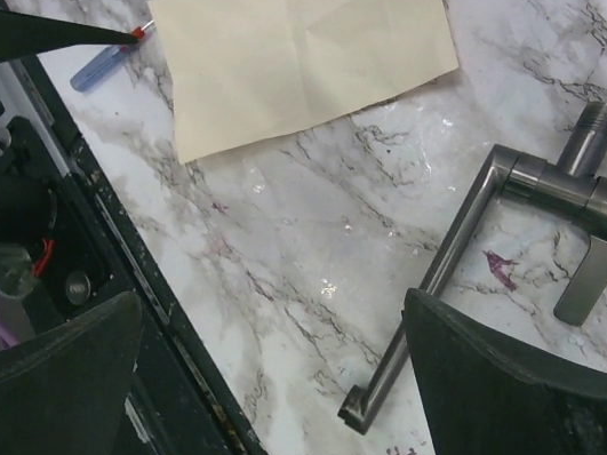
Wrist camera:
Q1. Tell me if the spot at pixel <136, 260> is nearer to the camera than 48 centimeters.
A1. yep

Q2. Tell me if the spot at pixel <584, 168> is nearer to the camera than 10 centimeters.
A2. nope

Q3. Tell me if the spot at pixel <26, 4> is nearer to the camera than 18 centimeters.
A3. nope

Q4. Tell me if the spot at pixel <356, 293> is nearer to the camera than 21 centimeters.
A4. nope

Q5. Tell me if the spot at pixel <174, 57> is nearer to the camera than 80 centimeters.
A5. yep

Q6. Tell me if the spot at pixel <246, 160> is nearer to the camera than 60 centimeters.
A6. yep

